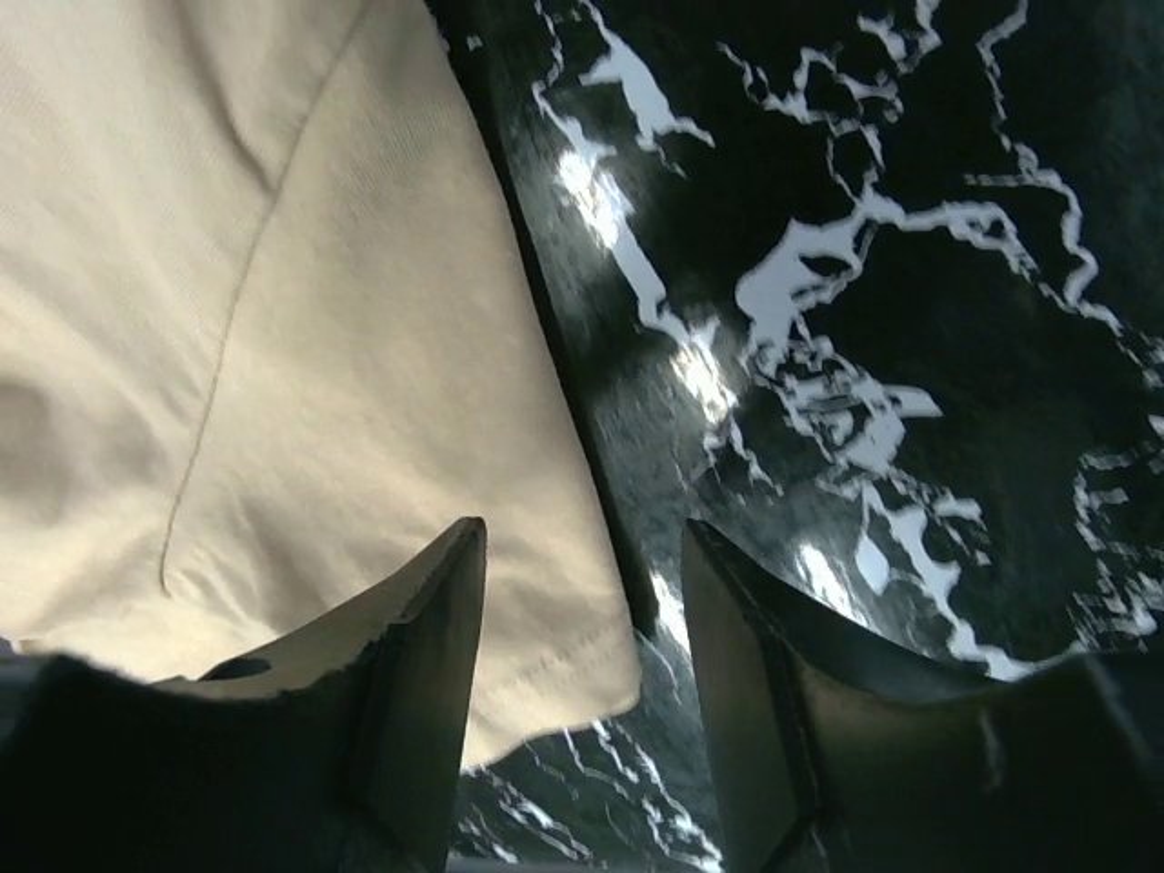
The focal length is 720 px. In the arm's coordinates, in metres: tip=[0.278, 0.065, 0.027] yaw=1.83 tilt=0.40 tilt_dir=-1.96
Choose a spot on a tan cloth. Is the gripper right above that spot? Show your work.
Tan cloth: at (277, 368)
Going straight down, the gripper lands at: (602, 492)
Offset right in the image ≈ -0.073 m
Offset up in the image ≈ 0.025 m
Image right, in the arm's axes = (cos(yaw), sin(yaw)) = (cos(1.83), sin(1.83)) = (-0.256, 0.967)
Image up, in the arm's axes = (-sin(yaw), cos(yaw)) = (-0.967, -0.256)
Move = offset right × image right + offset up × image up = -0.073 × (-0.256, 0.967) + 0.025 × (-0.967, -0.256) = (-0.005, -0.077) m
Goal = tip + move = (0.278, 0.065) + (-0.005, -0.077) = (0.273, -0.012) m
Length of the move = √((-0.005)² + (-0.077)²) = 0.077 m
Lined up (within 0.02 m)? 0.077 ≥ 0.02, so no
